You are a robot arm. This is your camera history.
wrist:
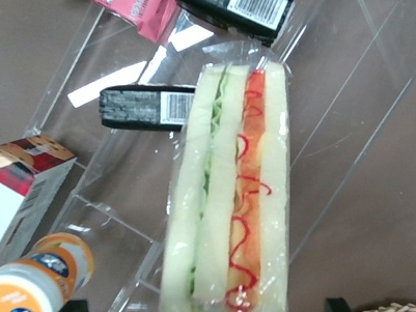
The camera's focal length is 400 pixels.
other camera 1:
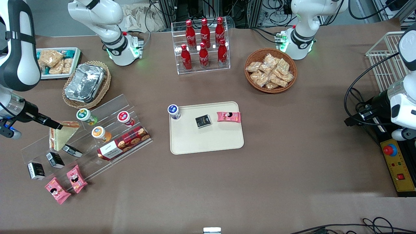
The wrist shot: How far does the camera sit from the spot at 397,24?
36.5 cm.
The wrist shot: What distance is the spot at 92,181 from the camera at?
41.4 cm.
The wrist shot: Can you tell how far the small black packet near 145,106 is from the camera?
25.4 cm.
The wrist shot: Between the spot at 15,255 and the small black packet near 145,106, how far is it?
22.2 cm.
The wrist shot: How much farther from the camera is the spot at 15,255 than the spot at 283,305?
22.0 cm.
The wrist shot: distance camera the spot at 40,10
39.6 cm.
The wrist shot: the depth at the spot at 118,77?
39.8 cm.
